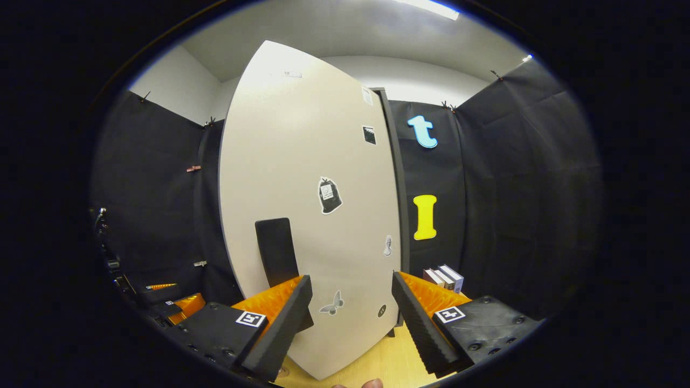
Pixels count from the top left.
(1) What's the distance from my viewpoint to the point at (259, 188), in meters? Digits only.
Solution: 0.157
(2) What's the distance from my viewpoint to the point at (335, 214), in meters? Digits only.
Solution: 0.239
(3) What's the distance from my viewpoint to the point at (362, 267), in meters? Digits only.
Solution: 0.276
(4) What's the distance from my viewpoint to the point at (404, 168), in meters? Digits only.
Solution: 0.983
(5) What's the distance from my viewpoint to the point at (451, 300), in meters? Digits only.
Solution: 0.076
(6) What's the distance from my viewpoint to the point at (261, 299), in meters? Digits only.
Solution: 0.091
